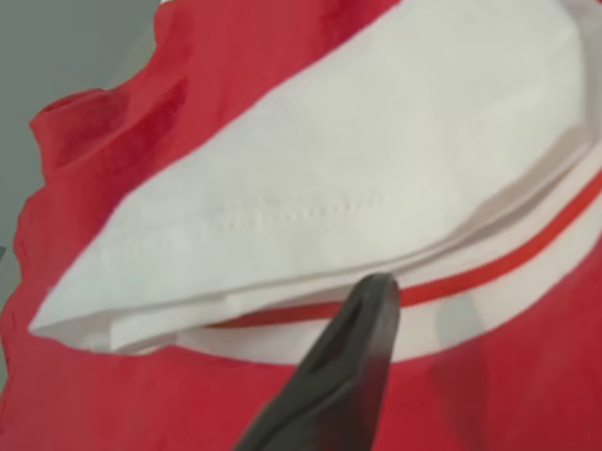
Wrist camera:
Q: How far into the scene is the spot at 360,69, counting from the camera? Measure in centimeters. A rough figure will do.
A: 13
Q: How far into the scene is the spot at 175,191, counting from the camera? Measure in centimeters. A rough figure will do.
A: 16
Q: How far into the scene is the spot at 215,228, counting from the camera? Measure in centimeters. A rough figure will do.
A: 15
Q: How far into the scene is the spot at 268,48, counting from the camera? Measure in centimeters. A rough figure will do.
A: 18
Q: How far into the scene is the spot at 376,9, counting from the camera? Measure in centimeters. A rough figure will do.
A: 14
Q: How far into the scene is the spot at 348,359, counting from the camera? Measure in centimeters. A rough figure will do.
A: 7
